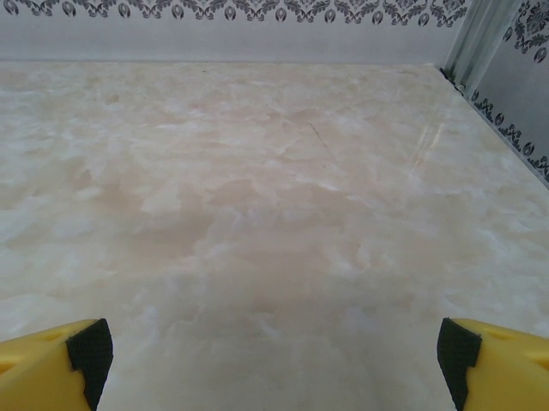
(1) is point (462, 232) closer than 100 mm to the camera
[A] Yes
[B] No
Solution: B
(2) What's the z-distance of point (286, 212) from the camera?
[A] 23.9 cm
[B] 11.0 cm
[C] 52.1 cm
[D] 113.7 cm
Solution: A
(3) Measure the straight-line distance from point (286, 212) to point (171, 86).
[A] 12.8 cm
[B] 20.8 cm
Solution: B
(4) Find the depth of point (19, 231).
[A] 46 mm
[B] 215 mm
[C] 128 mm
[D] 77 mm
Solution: B
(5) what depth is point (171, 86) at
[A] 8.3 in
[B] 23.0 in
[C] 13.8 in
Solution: C
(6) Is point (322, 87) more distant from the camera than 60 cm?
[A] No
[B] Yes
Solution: A
